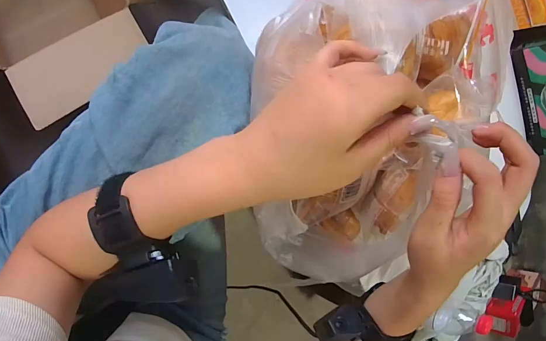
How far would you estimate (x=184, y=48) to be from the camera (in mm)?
287

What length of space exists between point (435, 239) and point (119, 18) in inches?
22.27

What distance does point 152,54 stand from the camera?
0.279 m

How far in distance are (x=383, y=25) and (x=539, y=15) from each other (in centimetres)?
117.1

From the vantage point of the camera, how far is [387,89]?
0.604 feet

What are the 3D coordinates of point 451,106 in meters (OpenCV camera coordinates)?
(0.160, -0.052, 0.290)

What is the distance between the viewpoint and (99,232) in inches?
8.75

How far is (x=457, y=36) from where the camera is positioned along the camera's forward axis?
0.298 m

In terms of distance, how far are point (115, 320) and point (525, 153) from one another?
36.8cm

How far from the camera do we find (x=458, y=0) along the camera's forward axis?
0.906 feet

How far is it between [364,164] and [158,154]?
0.555 feet

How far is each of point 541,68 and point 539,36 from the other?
5.24 inches

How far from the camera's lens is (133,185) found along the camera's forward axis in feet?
0.750

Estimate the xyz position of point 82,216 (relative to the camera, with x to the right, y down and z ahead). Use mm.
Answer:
(-130, 37, 222)

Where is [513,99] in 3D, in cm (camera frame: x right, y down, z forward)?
(82.6, -20.6, 101.5)

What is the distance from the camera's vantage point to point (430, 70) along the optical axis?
31.9cm

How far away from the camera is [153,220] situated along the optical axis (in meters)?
0.227
